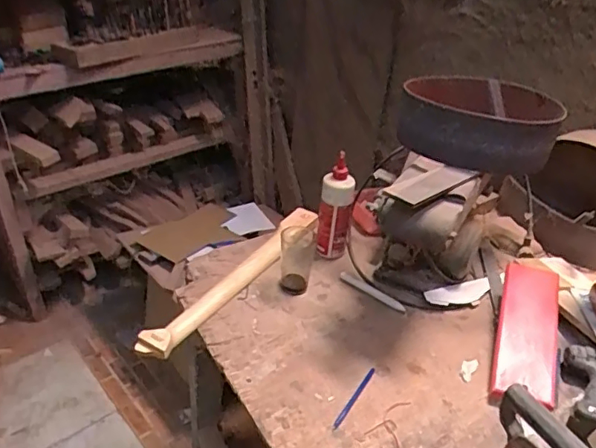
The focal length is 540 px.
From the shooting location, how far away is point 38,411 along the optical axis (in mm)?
1642

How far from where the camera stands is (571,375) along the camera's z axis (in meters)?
0.912

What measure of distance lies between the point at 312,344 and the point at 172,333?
24.7 centimetres

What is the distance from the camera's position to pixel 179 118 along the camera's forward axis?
207.8 centimetres

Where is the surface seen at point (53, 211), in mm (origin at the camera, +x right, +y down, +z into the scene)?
(-862, -43, 1906)

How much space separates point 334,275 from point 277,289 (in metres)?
0.120

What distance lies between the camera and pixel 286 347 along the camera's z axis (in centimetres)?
94.6

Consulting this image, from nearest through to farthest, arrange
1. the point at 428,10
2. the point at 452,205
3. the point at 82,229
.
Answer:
the point at 452,205
the point at 428,10
the point at 82,229

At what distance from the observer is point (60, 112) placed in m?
1.695

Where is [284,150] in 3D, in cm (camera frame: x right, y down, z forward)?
(-5.4, -28.6, 211.7)

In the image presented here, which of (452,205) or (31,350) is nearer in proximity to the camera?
(452,205)

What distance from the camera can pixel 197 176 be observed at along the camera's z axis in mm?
2251

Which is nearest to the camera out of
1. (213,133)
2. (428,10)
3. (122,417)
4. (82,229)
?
(428,10)

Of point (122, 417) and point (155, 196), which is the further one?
point (155, 196)

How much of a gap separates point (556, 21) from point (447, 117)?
0.491 meters

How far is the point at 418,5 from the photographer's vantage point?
1344 millimetres

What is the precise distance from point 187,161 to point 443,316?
139.2cm

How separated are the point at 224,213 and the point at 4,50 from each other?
0.904m

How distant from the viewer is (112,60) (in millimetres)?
1654

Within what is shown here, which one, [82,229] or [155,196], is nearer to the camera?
[82,229]

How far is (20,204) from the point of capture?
6.007ft

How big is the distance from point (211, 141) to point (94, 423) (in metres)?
1.068

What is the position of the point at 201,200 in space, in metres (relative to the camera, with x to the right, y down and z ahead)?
(-0.421, -0.102, 2.350)
